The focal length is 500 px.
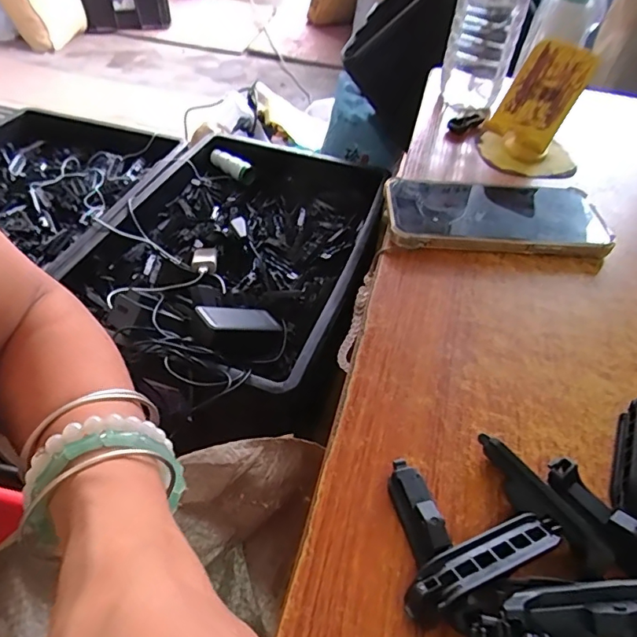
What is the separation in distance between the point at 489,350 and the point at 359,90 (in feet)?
2.814

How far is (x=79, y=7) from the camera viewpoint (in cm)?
235.0

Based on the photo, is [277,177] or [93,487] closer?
[93,487]

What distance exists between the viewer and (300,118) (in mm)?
1411

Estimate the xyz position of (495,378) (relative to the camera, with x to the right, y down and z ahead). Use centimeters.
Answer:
(10.4, 3.6, 29.5)

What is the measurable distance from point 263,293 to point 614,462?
60.7cm

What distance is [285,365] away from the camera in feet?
2.340

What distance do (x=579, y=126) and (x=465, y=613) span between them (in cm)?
70.9

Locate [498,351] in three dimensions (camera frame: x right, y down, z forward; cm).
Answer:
(11.3, 2.0, 31.3)

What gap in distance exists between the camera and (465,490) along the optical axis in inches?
9.65

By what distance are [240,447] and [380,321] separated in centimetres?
11.6

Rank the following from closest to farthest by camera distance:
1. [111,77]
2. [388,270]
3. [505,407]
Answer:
[505,407] < [388,270] < [111,77]

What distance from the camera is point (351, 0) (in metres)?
2.314

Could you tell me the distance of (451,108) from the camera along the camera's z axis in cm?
55.5

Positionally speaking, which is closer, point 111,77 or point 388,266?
point 388,266

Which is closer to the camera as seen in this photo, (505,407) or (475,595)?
(475,595)

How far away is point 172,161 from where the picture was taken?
0.983m

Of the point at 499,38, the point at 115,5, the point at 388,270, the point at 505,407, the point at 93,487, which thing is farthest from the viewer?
the point at 115,5

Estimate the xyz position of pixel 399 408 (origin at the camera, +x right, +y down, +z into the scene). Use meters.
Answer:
(0.045, 0.050, 0.276)

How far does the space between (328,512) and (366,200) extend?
0.845m

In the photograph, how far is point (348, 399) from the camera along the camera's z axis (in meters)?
0.276

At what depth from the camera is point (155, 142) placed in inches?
41.14

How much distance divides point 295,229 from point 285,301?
205mm
